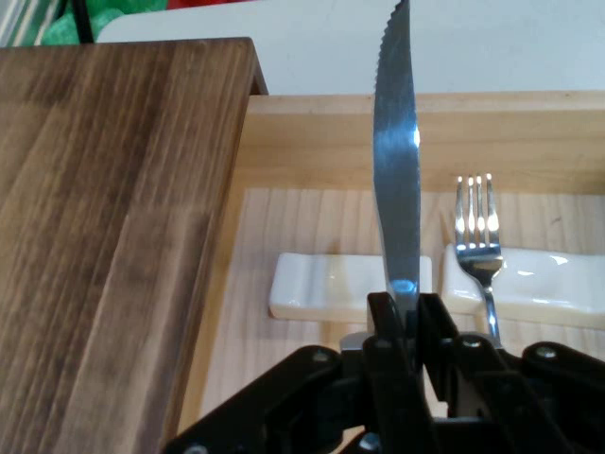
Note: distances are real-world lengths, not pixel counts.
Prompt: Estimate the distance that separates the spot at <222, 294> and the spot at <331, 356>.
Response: Approximately 28.4 cm.

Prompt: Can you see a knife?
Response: yes

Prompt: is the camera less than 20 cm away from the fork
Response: no

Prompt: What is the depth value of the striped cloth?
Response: I don't see a striped cloth.

